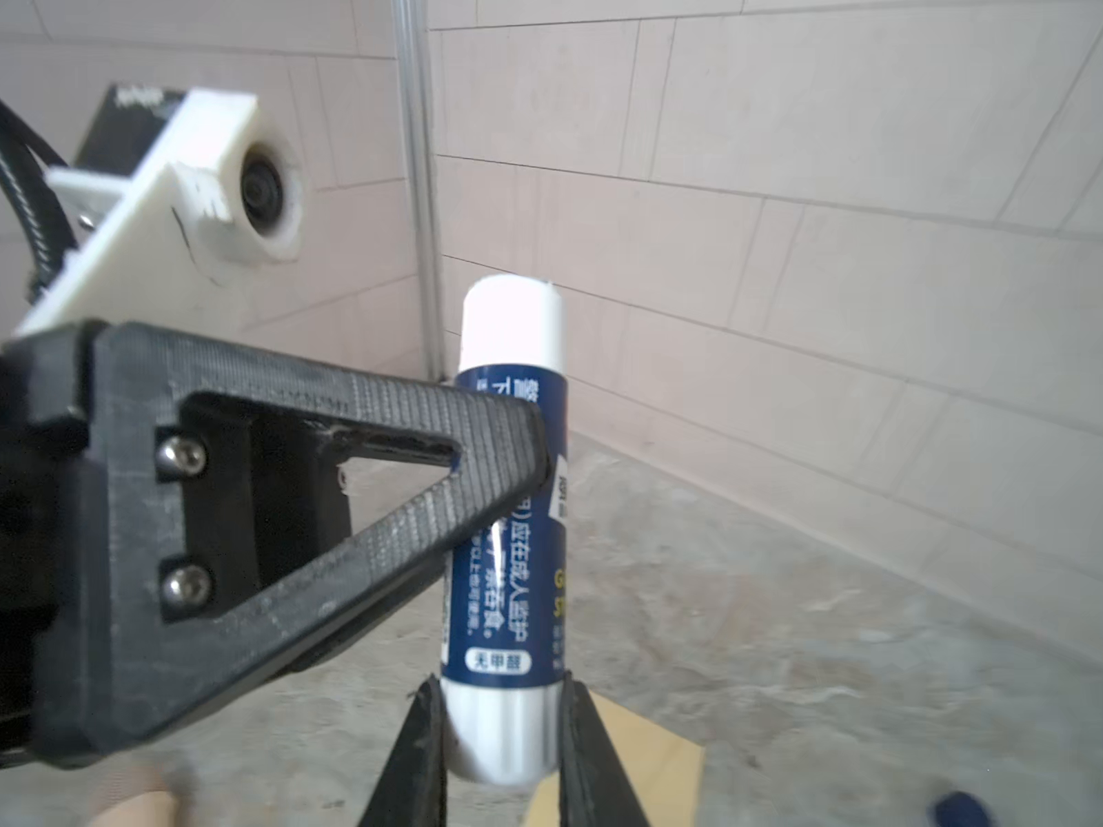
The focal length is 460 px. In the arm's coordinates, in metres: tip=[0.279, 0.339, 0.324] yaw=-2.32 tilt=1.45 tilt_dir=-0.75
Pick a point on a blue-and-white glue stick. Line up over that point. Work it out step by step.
Blue-and-white glue stick: at (503, 641)
Where the gripper would land: (499, 711)
Offset right in the picture ~ 0.001 m
Offset up in the picture ~ 0.002 m
Picture right, in the arm's axes = (cos(yaw), sin(yaw)) = (cos(-2.32), sin(-2.32)) = (-0.681, -0.732)
Picture up, in the arm's axes = (-sin(yaw), cos(yaw)) = (0.732, -0.681)
Move = offset right * picture right + offset up * picture up = 0.001 * (-0.681, -0.732) + 0.002 * (0.732, -0.681) = (0.001, -0.002) m
Goal = tip + move = (0.279, 0.339) + (0.001, -0.002) = (0.280, 0.337) m
Length of the move = sqrt(0.001**2 + (-0.002)**2) = 0.002 m
Lined up already (within 0.02 m)? 0.002 < 0.02, so yes
